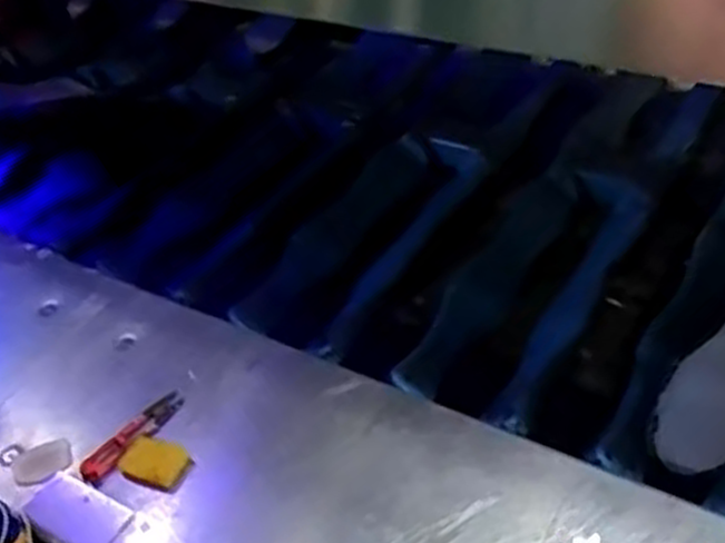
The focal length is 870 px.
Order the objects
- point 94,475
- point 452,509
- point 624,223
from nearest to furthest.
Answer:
point 452,509 → point 94,475 → point 624,223

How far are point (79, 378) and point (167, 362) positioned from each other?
0.086 metres

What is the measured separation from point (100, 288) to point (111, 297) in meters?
0.023

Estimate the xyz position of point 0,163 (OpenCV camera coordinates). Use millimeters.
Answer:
(-474, -142, 1147)

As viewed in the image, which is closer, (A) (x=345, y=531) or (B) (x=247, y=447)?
(A) (x=345, y=531)

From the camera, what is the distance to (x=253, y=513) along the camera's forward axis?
659 mm

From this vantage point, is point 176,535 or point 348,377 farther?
point 348,377

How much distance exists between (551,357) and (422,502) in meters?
0.217

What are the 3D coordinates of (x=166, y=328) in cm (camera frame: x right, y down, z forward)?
(-18.3, 5.3, 81.4)

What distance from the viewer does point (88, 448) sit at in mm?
723

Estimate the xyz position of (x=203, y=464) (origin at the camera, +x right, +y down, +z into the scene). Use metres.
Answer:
(-0.128, 0.155, 0.700)

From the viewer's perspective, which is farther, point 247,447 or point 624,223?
point 624,223

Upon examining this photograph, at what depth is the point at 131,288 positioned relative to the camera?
0.876 meters

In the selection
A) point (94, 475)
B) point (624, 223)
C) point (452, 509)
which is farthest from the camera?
point (624, 223)

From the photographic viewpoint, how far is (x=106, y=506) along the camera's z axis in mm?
678

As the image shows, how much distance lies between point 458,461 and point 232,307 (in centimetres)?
34.1

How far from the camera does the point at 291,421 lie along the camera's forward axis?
2.354ft

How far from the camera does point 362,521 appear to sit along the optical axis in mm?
634

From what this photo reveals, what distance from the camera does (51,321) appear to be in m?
0.862

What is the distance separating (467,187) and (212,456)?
1.472 feet

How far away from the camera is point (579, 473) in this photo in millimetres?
631

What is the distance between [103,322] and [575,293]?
454 mm

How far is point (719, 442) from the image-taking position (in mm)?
679
